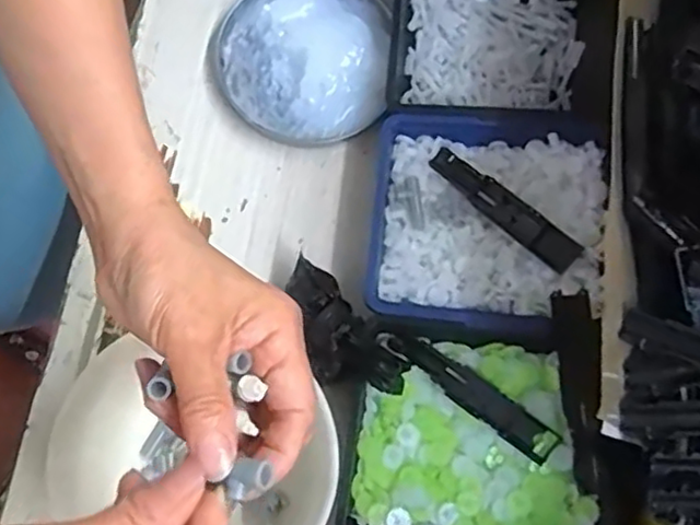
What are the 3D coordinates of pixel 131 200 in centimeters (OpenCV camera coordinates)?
(-8.6, -2.4, 27.1)

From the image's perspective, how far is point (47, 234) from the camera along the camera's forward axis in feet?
1.937

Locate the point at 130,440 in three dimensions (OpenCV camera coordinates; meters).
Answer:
(-0.143, 0.116, 0.450)

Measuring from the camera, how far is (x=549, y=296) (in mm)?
462

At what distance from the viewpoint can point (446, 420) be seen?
1.521 ft

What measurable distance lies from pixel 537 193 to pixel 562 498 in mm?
199

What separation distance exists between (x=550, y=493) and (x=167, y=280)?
29.5 centimetres

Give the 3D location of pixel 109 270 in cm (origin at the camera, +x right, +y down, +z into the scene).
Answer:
(-9.5, 0.3, 27.2)

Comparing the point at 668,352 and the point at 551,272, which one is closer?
the point at 668,352

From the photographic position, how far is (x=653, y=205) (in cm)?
38.9

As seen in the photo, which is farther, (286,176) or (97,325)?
(286,176)

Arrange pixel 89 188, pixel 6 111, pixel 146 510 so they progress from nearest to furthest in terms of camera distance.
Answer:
pixel 146 510 → pixel 89 188 → pixel 6 111

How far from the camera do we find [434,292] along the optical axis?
0.485 m

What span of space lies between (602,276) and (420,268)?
117 mm

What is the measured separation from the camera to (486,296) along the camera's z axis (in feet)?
1.582

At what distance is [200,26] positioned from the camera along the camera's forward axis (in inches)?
22.88

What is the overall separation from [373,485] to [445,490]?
4.5cm

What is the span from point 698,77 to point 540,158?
10.8 cm

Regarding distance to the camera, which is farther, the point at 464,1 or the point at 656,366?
the point at 464,1

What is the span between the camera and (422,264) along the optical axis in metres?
0.493

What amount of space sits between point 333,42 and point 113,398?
1.021 feet

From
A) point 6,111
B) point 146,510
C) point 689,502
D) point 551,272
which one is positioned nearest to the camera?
point 146,510

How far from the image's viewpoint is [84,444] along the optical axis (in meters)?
0.446
